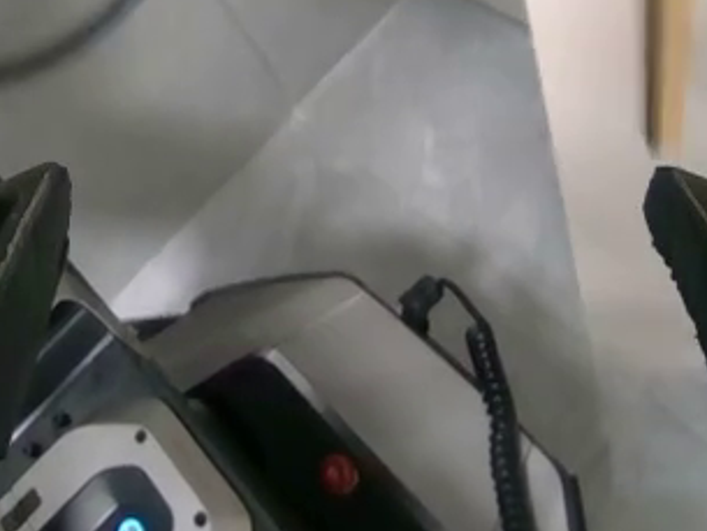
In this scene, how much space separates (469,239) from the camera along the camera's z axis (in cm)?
87.2

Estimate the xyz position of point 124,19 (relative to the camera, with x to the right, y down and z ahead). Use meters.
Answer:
(-0.250, -0.267, 0.794)

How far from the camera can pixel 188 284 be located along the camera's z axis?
1011 mm

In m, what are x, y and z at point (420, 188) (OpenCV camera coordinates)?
(0.079, -0.093, 0.915)

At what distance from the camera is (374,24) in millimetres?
1015

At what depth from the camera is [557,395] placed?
2.569 ft

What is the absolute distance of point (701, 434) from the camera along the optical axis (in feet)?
2.386

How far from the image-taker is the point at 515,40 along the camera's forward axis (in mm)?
928

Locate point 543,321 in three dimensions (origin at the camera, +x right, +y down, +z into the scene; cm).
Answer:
(19.7, 5.7, 81.3)

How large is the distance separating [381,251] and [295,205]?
14.2 centimetres

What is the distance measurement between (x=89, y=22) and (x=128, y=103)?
0.118 meters

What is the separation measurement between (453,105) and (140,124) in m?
0.383

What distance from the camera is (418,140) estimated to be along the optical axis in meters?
0.936

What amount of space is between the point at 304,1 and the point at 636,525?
0.676 meters

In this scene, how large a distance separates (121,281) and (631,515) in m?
0.689

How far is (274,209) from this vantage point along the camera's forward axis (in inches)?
39.14

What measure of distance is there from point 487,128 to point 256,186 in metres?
0.315

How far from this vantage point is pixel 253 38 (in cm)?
92.5
